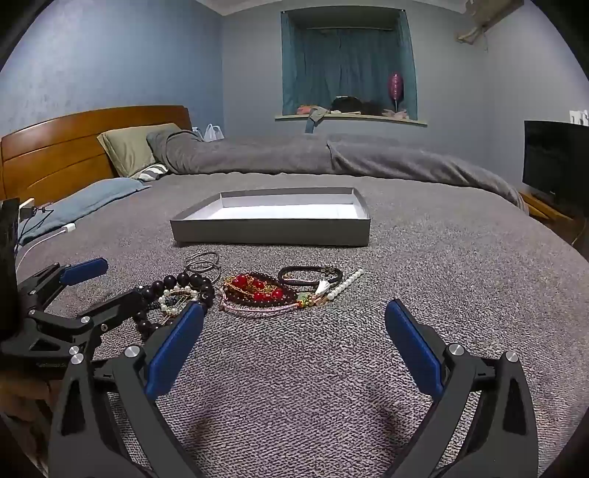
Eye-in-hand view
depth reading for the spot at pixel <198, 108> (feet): 6
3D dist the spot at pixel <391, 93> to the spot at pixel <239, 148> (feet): 8
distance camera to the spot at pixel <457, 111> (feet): 5
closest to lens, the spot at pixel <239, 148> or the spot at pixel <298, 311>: spot at pixel <298, 311>
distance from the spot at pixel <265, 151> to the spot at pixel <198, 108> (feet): 5
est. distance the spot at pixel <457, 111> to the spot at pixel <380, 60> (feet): 4
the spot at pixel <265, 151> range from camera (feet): 3
